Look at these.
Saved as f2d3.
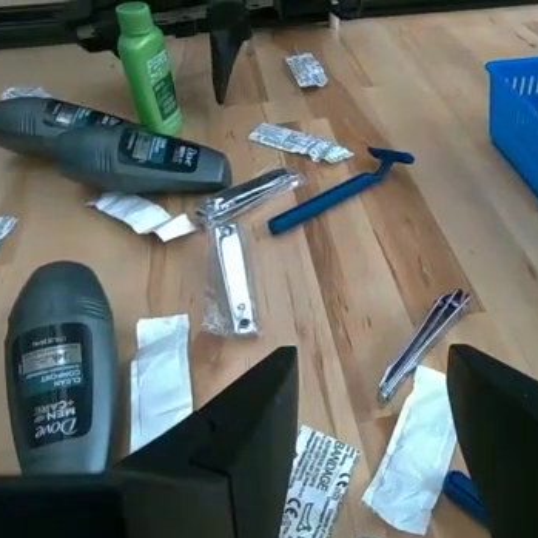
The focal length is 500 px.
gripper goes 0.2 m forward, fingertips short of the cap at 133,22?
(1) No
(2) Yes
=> (2) Yes
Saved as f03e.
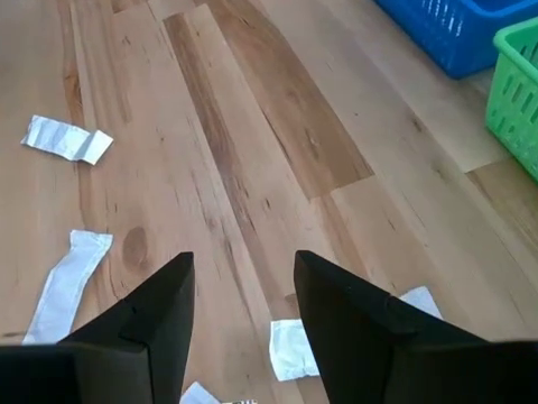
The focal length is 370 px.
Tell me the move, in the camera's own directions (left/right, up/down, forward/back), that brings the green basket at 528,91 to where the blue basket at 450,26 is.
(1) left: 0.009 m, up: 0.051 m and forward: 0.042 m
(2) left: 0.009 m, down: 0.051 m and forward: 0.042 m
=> (1) left: 0.009 m, up: 0.051 m and forward: 0.042 m
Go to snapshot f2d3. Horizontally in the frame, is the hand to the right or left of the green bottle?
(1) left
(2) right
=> (2) right
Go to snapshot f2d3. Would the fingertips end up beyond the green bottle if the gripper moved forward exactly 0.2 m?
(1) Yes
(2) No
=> (2) No
